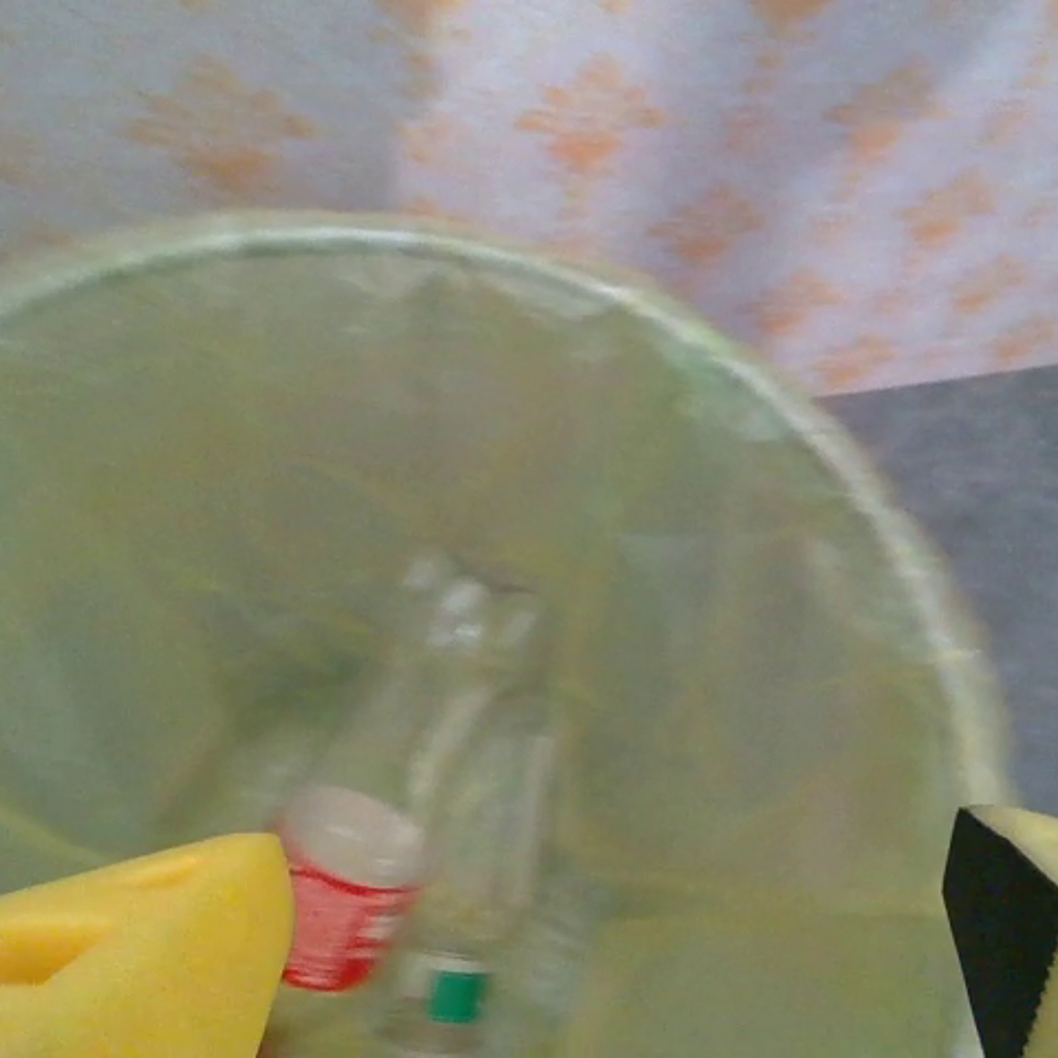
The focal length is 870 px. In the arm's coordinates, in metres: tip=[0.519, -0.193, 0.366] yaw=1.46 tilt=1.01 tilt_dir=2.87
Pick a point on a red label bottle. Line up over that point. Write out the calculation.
Red label bottle: at (351, 915)
Going straight down, the gripper lands at: (442, 996)
Error right in the picture ≈ -0.039 m
Error up in the picture ≈ 0.025 m
Picture right, in the arm's axes = (cos(yaw), sin(yaw)) = (cos(1.46), sin(1.46)) = (0.111, 0.994)
Picture up, in the arm's axes = (-sin(yaw), cos(yaw)) = (-0.994, 0.111)
Move = error right × picture right + error up × picture up = -0.039 × (0.111, 0.994) + 0.025 × (-0.994, 0.111) = (-0.029, -0.036) m
Goal = tip + move = (0.519, -0.193) + (-0.029, -0.036) = (0.490, -0.229) m
Distance to move = √((-0.029)² + (-0.036)²) = 0.046 m
Lined up to begin with (within 0.02 m)? 0.046 ≥ 0.02, so no
